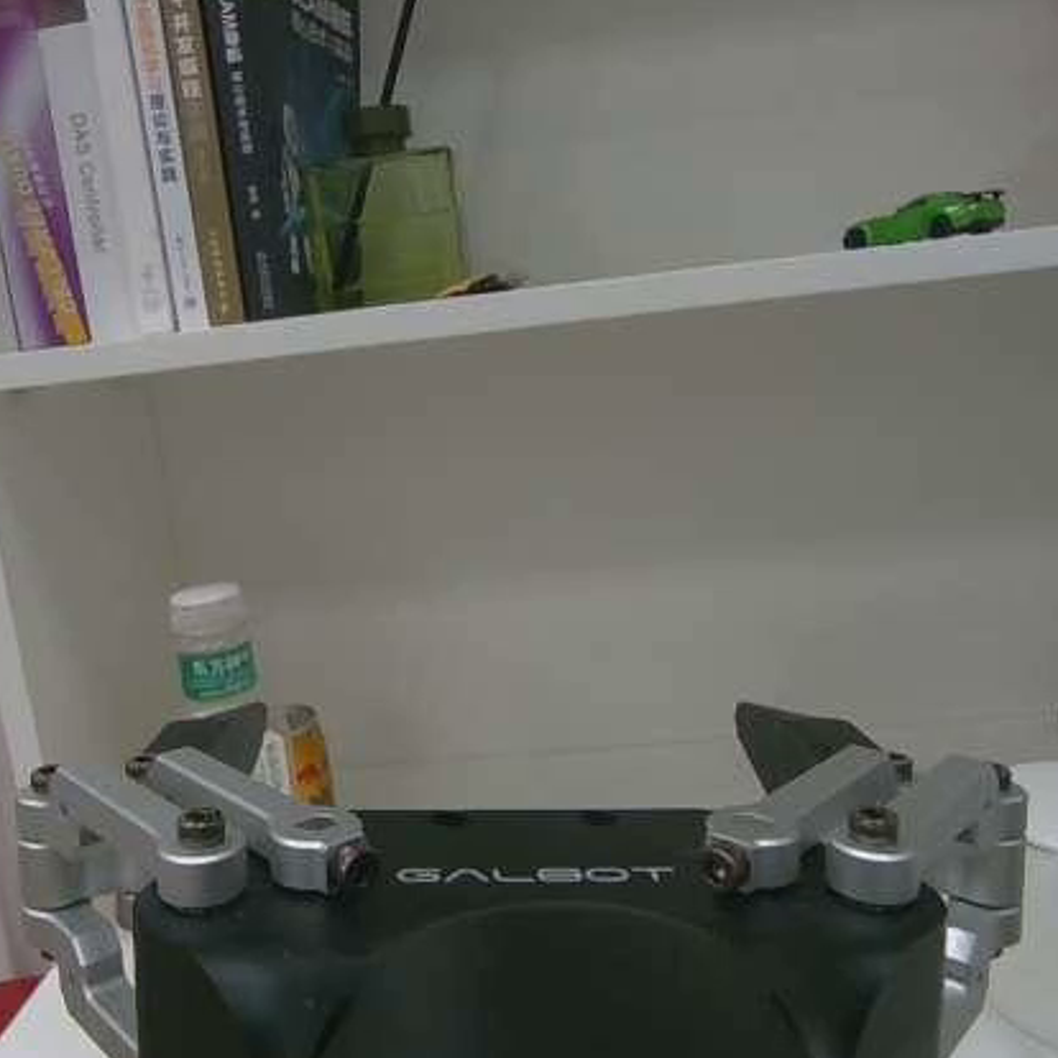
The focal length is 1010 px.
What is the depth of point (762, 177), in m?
0.68
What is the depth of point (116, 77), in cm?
53.1
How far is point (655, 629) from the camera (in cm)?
75.0
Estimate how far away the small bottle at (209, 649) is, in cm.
54.6
